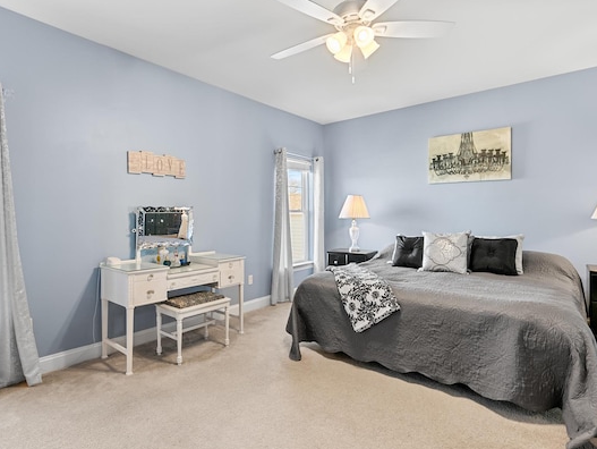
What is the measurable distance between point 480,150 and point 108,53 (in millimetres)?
3991

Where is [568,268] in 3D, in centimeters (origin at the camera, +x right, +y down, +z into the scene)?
(245, 39, 342)

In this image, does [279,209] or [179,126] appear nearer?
[179,126]

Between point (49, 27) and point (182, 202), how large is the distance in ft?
5.77

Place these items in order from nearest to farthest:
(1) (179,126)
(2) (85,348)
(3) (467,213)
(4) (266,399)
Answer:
1. (4) (266,399)
2. (2) (85,348)
3. (1) (179,126)
4. (3) (467,213)

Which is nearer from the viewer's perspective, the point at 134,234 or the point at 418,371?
the point at 418,371

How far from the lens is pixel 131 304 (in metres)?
2.64

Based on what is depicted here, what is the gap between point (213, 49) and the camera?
2.97m

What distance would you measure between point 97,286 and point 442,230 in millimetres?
3825

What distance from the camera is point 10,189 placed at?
7.49ft

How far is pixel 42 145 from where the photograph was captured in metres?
2.54

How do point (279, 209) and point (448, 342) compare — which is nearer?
point (448, 342)

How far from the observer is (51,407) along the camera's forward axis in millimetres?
2137

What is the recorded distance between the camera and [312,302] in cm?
304

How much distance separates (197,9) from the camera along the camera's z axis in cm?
239

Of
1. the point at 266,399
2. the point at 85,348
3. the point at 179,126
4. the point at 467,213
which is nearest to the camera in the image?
the point at 266,399

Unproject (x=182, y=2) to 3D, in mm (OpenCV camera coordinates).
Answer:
(-778, -1488, 2303)

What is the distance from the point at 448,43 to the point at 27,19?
324 centimetres

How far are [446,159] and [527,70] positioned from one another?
1.20m

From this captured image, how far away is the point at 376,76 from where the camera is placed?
366cm

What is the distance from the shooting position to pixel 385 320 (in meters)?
2.68

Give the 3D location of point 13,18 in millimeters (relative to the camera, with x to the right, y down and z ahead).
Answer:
(-2011, -1448, 2355)

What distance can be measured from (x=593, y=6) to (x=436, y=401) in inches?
112
